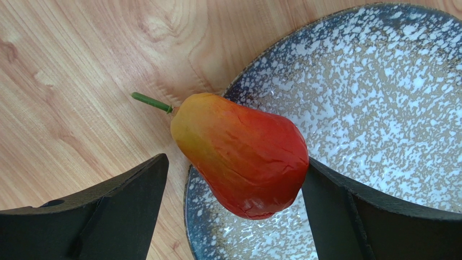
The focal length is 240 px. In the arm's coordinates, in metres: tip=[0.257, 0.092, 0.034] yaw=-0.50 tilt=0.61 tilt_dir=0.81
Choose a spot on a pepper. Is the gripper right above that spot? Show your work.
Pepper: at (241, 143)
Going straight down, the gripper lands at: (233, 162)
Gap right in the image ≈ -0.001 m
Gap up in the image ≈ 0.023 m
Image right, in the arm's axes = (cos(yaw), sin(yaw)) = (cos(-0.50), sin(-0.50)) = (0.878, -0.479)
Image up, in the arm's axes = (-sin(yaw), cos(yaw)) = (0.479, 0.878)
Move = gap right · image right + gap up · image up = -0.001 · (0.878, -0.479) + 0.023 · (0.479, 0.878) = (0.010, 0.021) m
Target = tip + move = (0.257, 0.092) + (0.010, 0.021) = (0.267, 0.113) m
Length of the move = √(0.010² + 0.021²) = 0.023 m
Lined up (within 0.02 m)? 0.023 ≥ 0.02, so no
